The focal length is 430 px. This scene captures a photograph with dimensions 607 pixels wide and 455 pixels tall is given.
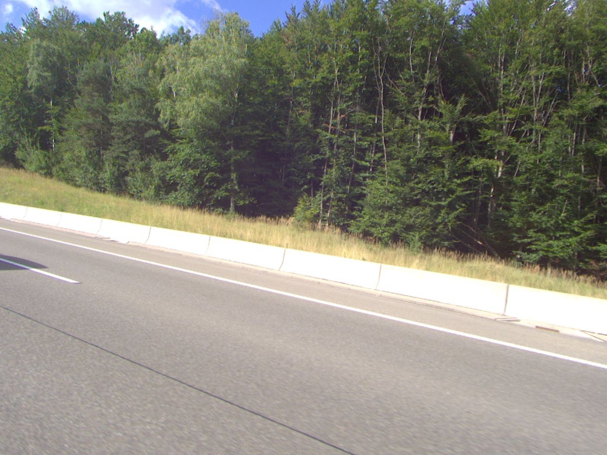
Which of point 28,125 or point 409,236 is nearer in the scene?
point 409,236

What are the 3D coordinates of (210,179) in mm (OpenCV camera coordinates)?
(-8019, -3965, 37433)

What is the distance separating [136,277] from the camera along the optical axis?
32.2 ft

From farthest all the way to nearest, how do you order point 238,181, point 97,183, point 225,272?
point 97,183 > point 238,181 > point 225,272

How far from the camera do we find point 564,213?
1218 inches

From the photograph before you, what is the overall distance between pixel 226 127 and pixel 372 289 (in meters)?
26.1

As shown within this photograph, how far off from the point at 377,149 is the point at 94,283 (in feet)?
111

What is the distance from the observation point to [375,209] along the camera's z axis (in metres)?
32.5

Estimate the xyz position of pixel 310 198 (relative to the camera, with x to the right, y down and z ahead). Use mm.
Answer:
(527, -2232, 34044)

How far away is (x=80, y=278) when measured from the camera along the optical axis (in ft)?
28.4

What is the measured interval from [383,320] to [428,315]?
188 cm

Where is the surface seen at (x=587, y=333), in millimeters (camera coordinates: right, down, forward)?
(6538, 2342, 9901)

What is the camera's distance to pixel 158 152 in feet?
140

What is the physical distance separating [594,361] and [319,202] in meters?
30.6

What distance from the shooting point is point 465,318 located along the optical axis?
10.2m

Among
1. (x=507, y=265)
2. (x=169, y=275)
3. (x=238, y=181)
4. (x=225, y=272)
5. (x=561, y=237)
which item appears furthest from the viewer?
(x=238, y=181)

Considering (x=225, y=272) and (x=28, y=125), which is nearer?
(x=225, y=272)

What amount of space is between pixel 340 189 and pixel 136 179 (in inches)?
804

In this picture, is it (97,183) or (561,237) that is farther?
(97,183)

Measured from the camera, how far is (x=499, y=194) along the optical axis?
116 ft

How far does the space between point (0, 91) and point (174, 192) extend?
30964 millimetres

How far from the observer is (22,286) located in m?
7.07

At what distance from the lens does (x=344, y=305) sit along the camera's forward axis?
378 inches
